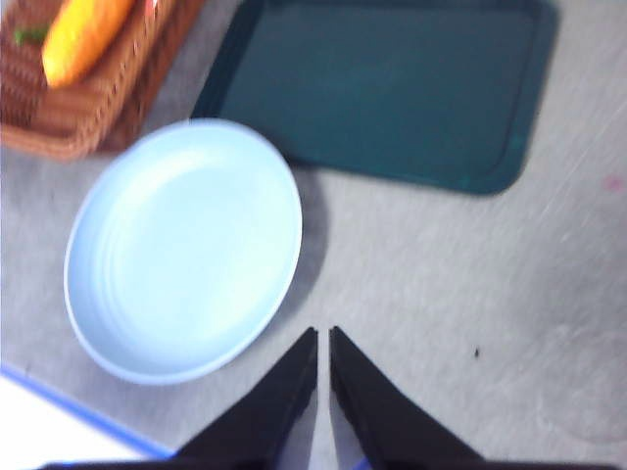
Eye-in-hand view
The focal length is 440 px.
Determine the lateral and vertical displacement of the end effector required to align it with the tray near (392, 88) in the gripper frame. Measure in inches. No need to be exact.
2 inches to the right / 2 inches up

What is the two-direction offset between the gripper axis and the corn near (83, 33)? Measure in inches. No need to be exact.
8 inches to the left / 4 inches up

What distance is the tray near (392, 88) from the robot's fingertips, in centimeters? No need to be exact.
around 25 centimeters

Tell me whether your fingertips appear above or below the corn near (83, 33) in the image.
below

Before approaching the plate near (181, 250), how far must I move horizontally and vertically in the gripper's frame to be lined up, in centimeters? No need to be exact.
11 centimeters to the left / 7 centimeters down

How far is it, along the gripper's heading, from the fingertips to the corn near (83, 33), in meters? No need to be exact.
around 0.33 meters

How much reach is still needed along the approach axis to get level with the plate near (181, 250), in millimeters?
around 217 millimeters

